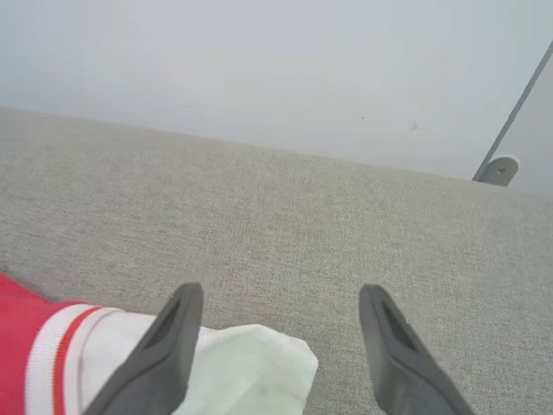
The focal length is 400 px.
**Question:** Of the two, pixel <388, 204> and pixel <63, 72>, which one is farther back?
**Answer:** Pixel <63, 72>

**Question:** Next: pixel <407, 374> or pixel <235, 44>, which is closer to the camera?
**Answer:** Pixel <407, 374>

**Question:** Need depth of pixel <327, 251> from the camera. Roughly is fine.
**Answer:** 0.26 m

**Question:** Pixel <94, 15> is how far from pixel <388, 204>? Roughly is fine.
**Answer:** 0.39 m

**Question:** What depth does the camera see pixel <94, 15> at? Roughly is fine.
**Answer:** 0.47 m

